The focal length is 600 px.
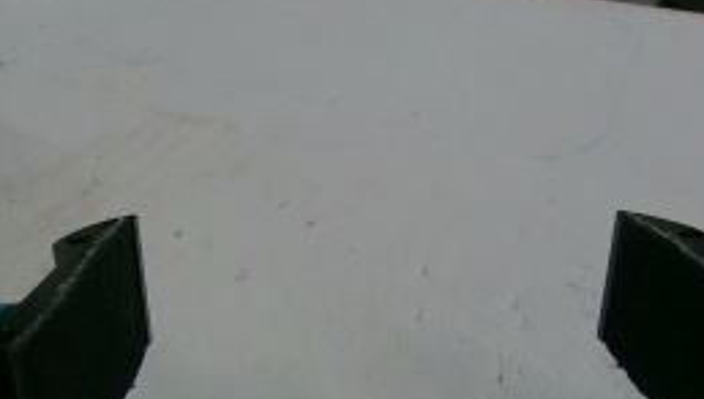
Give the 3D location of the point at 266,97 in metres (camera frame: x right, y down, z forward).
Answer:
(-0.041, -0.048, 0.277)

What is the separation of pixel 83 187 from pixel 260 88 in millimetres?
101

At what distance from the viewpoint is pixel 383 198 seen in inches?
8.40

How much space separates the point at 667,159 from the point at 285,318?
16.3 centimetres

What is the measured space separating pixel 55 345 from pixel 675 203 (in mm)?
207

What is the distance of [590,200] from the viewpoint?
0.702 ft

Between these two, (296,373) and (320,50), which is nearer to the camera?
(296,373)

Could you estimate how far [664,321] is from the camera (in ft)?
0.294

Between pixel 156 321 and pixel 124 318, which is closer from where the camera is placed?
pixel 124 318

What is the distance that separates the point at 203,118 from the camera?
26.0 centimetres

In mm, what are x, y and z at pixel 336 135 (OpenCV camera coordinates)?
(-7, -26, 249)

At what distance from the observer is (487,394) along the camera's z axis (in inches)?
5.82

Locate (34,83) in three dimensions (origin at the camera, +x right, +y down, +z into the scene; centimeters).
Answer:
(-16.1, -5.9, 29.0)

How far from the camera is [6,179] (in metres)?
0.220

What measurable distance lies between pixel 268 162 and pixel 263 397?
0.353 feet

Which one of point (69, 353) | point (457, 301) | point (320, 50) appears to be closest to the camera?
point (69, 353)

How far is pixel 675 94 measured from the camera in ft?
0.921

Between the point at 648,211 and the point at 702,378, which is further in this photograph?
the point at 648,211

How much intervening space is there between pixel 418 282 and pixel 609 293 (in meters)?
0.077

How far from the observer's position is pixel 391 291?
6.96 inches

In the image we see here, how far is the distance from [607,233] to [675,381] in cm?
11.9

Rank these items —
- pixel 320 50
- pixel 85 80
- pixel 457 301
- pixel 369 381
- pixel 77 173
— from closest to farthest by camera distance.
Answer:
pixel 369 381, pixel 457 301, pixel 77 173, pixel 85 80, pixel 320 50

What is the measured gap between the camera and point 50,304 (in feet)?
0.228
